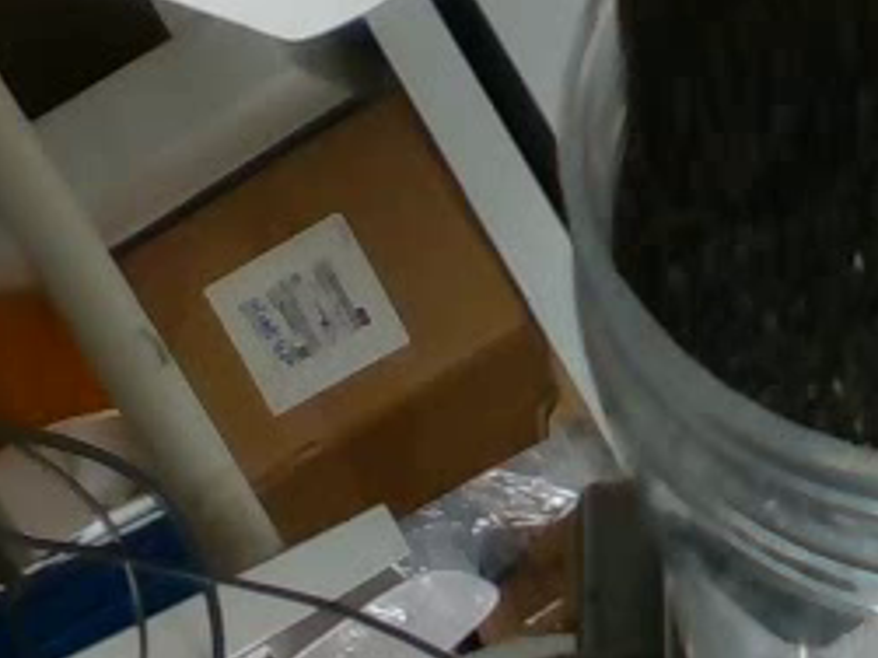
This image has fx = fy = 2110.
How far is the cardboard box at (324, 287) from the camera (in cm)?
135.7
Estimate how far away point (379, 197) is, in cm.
134.2
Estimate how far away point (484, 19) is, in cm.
95.7
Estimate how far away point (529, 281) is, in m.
1.16
